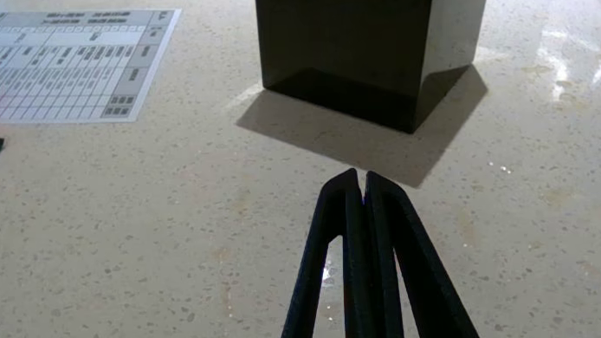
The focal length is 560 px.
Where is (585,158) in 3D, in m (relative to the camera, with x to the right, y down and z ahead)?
(0.194, -0.007, 0.386)

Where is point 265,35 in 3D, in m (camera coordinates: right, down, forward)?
(-0.027, -0.097, 0.431)

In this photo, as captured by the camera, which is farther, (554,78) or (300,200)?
(554,78)

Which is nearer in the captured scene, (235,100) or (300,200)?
(300,200)

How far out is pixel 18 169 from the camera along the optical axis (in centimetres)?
38.0

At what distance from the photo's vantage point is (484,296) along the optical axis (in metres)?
0.29

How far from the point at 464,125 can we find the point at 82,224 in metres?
0.27

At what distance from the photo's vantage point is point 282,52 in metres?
0.43

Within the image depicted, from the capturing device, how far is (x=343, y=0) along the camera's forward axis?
15.00 inches

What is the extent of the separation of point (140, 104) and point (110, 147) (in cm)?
5.9

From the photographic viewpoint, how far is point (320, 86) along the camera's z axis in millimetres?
429

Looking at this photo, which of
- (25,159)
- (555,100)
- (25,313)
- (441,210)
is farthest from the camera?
(555,100)

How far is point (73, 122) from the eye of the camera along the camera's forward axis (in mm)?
425

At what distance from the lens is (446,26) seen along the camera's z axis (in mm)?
394

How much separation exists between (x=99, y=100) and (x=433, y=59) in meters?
0.25

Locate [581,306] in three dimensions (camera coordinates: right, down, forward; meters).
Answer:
(0.144, 0.070, 0.283)

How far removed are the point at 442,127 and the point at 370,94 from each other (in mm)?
59

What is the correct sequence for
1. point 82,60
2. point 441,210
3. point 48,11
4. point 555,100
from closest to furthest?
point 441,210 < point 555,100 < point 82,60 < point 48,11

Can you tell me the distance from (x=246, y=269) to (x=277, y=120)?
0.15 metres

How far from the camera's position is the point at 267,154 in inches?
15.38

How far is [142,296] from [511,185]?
0.24 metres

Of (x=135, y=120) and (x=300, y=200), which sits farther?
(x=135, y=120)

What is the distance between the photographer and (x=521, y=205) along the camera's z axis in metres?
0.35
